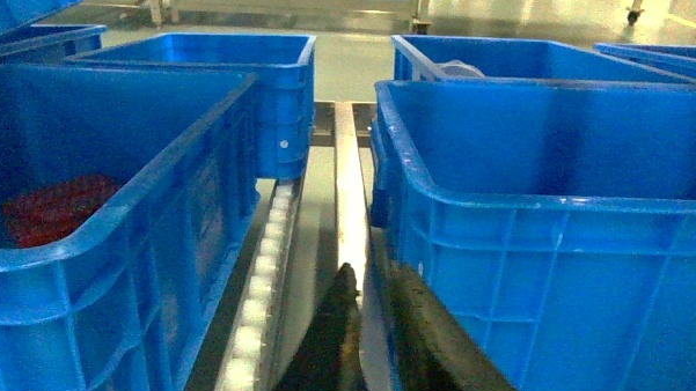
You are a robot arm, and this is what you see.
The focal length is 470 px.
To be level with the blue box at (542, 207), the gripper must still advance 4.8 in.
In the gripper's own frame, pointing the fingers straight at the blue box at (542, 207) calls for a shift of 3.8 in to the right and 2.5 in down.
